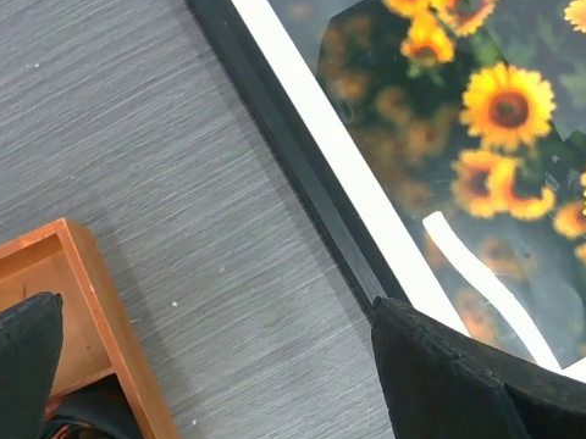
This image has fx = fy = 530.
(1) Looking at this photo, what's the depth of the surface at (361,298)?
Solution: 32.3 cm
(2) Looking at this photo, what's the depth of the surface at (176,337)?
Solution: 32.0 cm
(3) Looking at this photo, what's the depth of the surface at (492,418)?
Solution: 8.6 cm
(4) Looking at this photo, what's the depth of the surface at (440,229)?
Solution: 33.8 cm
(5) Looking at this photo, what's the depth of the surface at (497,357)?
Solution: 10.1 cm
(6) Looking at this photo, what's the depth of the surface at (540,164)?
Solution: 34.7 cm
